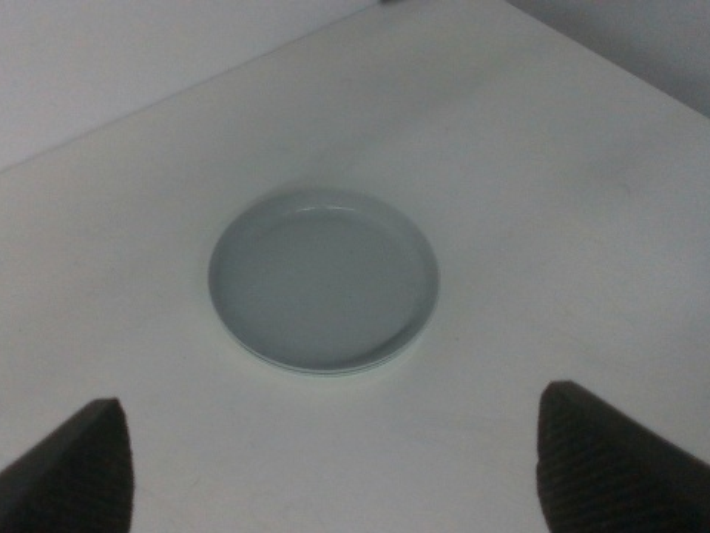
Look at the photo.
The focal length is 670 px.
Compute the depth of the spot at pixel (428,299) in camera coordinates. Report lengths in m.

Maybe 0.552 m.

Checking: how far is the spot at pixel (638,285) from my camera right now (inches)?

It's about 22.7 in away.

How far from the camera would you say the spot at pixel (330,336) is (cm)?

Close to 53.3 cm.

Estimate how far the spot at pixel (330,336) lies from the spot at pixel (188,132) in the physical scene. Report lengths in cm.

Straight line: 29.2 cm.

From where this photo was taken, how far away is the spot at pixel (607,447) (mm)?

Around 95 mm.

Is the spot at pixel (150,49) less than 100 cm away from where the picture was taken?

Yes

